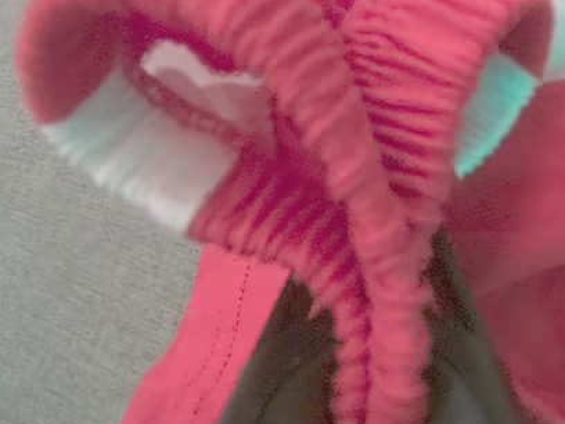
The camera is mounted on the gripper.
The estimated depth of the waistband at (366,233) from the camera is 7.5cm.
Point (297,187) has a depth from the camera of 8.1cm.
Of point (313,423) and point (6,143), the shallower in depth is point (313,423).
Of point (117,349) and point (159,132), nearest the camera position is point (159,132).
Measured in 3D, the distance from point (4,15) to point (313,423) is 26.9cm.
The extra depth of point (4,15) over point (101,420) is 8.8cm.
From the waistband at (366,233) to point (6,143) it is 22.0cm.
